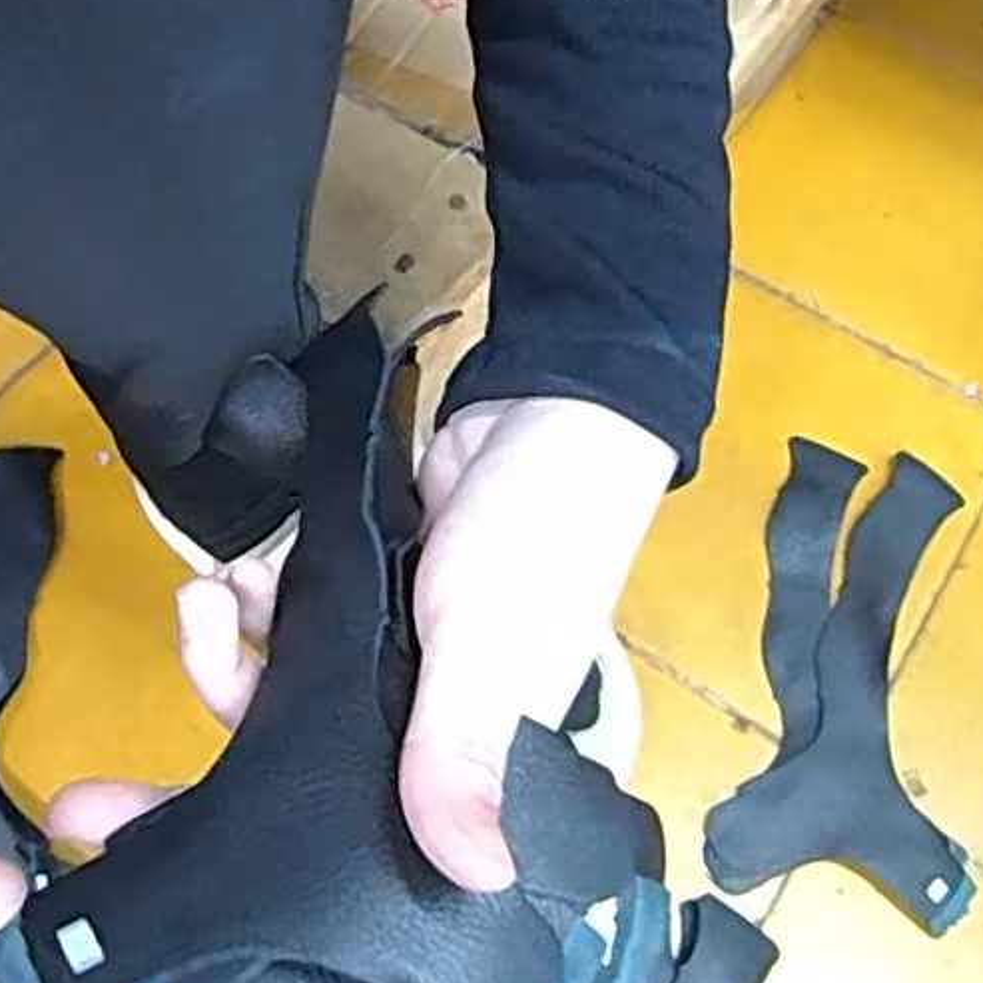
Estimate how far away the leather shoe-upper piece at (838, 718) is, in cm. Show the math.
Edges: (820, 444), (728, 894)
Actual size ≈ 19.4 cm
Size in pixels = √((820 − 728)² + (894 − 444)²) = 459 px
Focal length ≈ 1160 px
Distance = focal length × actual size / size in pixels = 1160 × 19.4 / 459 = 49.0 cm
